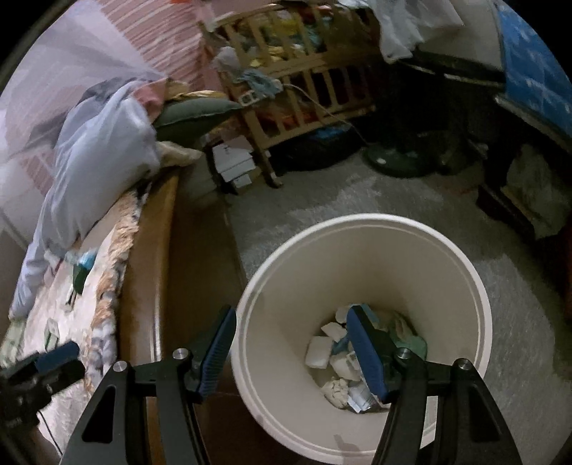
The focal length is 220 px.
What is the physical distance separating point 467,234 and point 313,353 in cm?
62.5

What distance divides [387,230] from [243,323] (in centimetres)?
19.7

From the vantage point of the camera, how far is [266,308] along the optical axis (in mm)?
260

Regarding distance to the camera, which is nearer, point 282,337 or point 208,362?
point 208,362

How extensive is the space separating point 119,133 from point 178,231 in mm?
211

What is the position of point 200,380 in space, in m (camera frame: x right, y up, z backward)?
(-0.029, -0.043, -0.061)

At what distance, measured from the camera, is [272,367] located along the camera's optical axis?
247 millimetres

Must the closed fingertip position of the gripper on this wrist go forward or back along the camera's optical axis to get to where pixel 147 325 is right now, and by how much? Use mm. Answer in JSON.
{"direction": "forward", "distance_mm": 24}

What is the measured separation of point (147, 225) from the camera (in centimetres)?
26.5

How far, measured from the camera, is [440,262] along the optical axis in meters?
0.20

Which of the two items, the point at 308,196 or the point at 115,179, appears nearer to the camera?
the point at 115,179

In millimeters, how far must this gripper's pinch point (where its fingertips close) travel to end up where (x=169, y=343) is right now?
109

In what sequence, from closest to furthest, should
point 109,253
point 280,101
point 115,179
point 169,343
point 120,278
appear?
1. point 169,343
2. point 120,278
3. point 109,253
4. point 115,179
5. point 280,101

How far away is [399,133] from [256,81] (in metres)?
0.69

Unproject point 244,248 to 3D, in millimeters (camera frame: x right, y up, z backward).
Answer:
(-164, 11, -816)

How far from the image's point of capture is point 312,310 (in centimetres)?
34.4

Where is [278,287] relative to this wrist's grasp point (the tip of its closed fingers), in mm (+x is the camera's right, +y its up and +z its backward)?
(-13, -8, -141)

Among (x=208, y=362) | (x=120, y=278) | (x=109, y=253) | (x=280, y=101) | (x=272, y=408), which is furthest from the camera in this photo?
(x=280, y=101)

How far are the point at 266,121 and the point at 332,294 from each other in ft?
2.60

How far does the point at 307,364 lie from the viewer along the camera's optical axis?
1.151ft

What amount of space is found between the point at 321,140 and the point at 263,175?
0.33 meters

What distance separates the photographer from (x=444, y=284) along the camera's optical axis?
8.11 inches

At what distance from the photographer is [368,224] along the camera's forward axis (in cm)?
25.0

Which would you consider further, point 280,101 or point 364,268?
point 280,101

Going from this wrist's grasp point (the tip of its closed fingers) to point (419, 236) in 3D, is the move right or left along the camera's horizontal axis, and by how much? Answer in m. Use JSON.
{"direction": "right", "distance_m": 0.147}

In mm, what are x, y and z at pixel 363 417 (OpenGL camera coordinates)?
(121, -266, -263)

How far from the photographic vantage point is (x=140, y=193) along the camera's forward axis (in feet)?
1.10
